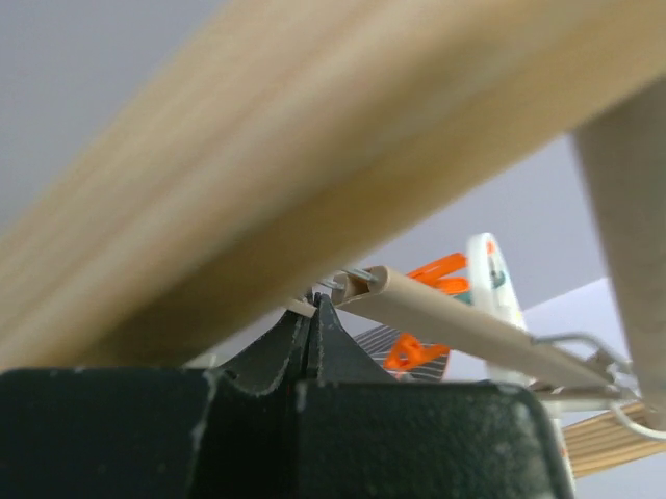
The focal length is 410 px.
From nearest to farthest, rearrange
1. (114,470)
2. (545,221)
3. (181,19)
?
1. (114,470)
2. (181,19)
3. (545,221)

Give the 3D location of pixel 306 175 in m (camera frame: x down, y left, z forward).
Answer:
(-0.011, 0.004, 0.060)

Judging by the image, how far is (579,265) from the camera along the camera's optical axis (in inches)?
27.90

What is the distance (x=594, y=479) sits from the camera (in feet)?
2.161

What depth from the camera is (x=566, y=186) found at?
53.0cm

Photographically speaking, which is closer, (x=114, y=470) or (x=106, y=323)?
(x=114, y=470)

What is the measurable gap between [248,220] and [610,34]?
0.185ft

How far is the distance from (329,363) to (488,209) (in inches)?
20.15

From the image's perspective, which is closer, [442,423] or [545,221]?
[442,423]

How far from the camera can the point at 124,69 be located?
311 mm

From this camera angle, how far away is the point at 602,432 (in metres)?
0.418

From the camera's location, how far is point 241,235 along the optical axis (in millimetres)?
65

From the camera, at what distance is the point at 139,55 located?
12.02 inches

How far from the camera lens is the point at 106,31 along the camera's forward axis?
0.292 m

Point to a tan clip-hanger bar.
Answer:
(459, 317)

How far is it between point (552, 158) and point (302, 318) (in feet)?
1.552

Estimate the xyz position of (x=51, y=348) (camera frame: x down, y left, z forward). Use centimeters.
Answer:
(1.9, 5.4, 7.7)

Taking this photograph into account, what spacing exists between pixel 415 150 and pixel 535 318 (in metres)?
0.851
